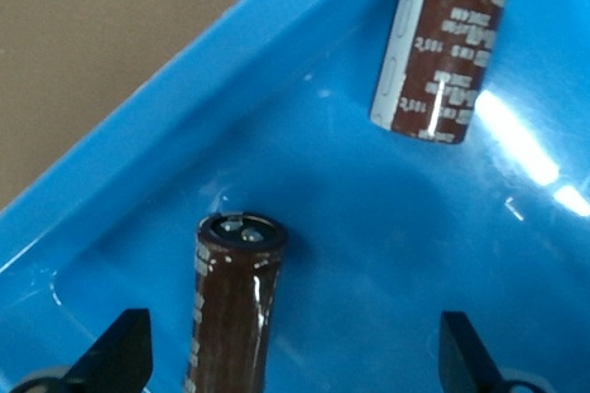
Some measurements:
1. Estimate the sideways and vertical offset of the dark brown capacitor near 239,247 from the gripper's line of sight.
[1] left by 1.6 cm, then down by 3.5 cm [2] left by 1.6 cm, then up by 3.5 cm
2
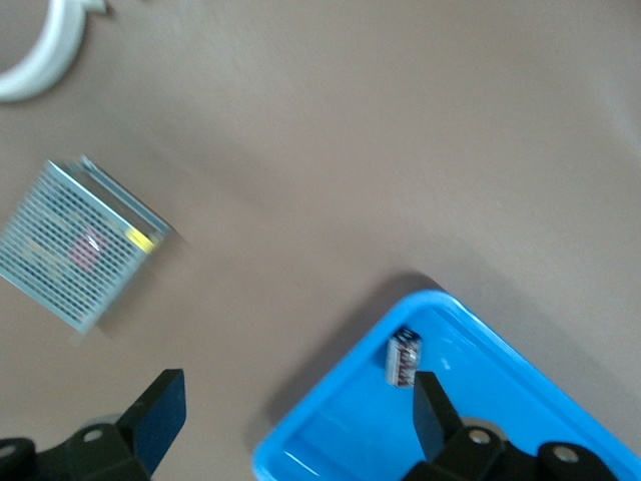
2. Estimate the sideways and vertical offset of the white curved bracket near 45,64 from the gripper's line of sight.
[1] left by 21.1 cm, then up by 19.2 cm [2] left by 21.1 cm, then down by 19.2 cm [3] right by 21.1 cm, then up by 19.2 cm [4] right by 21.1 cm, then down by 19.2 cm
1
